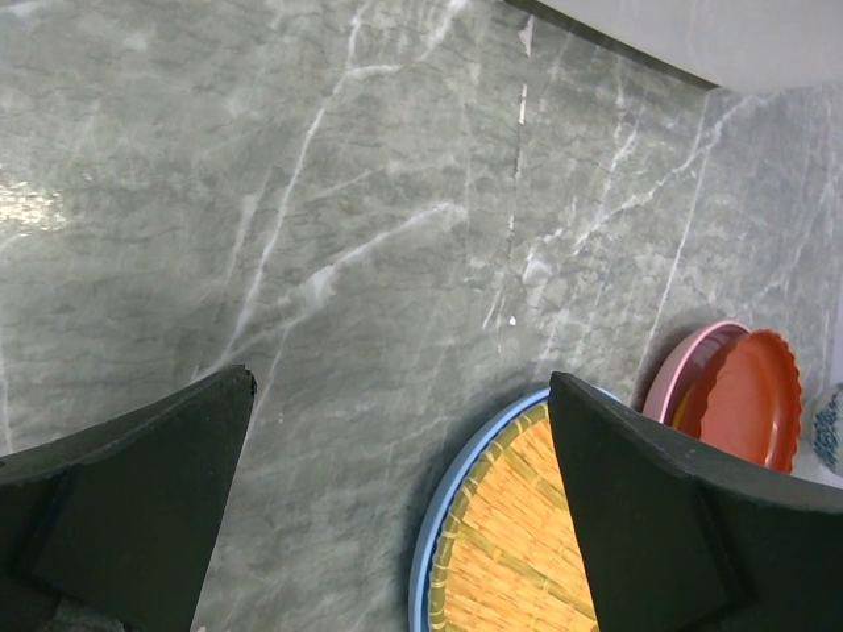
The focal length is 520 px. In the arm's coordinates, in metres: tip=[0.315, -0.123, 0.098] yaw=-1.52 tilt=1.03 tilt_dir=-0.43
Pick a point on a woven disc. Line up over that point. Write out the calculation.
Woven disc: pixel (507, 573)
Going straight down, the gripper lands at: (283, 356)
Error right in the image ≈ 0.130 m
Error up in the image ≈ -0.128 m
Image right, in the arm's axes = (cos(yaw), sin(yaw)) = (cos(-1.52), sin(-1.52)) = (0.051, -0.999)
Image up, in the arm's axes = (-sin(yaw), cos(yaw)) = (0.999, 0.051)
Move = error right × image right + error up × image up = 0.130 × (0.051, -0.999) + (-0.128) × (0.999, 0.051) = (-0.121, -0.136) m
Goal = tip + move = (0.315, -0.123) + (-0.121, -0.136) = (0.194, -0.259) m
Length of the move = √((-0.121)² + (-0.136)²) = 0.182 m
Lined up already (within 0.02 m)? 0.182 ≥ 0.02, so no
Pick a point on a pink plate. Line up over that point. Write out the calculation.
Pink plate: pixel (686, 361)
Going straight down, the gripper lands at: (283, 356)
Error right in the image ≈ 0.288 m
Error up in the image ≈ -0.014 m
Image right, in the arm's axes = (cos(yaw), sin(yaw)) = (cos(-1.52), sin(-1.52)) = (0.051, -0.999)
Image up, in the arm's axes = (-sin(yaw), cos(yaw)) = (0.999, 0.051)
Move = error right × image right + error up × image up = 0.288 × (0.051, -0.999) + (-0.014) × (0.999, 0.051) = (0.001, -0.288) m
Goal = tip + move = (0.315, -0.123) + (0.001, -0.288) = (0.316, -0.411) m
Length of the move = √(0.001² + (-0.288)²) = 0.288 m
Lined up already (within 0.02 m)? 0.288 ≥ 0.02, so no
